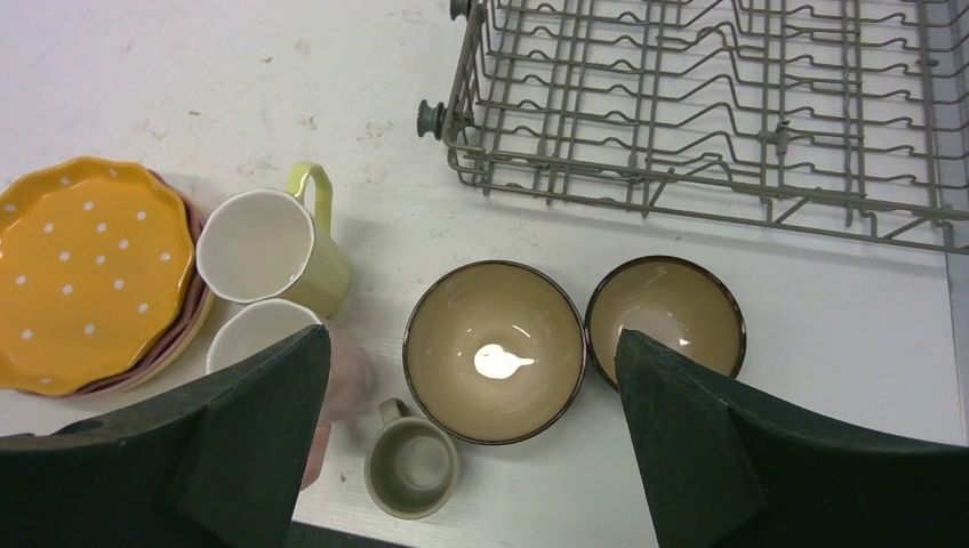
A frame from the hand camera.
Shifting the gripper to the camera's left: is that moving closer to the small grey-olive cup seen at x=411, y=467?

yes

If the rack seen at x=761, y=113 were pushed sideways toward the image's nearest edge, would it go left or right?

right

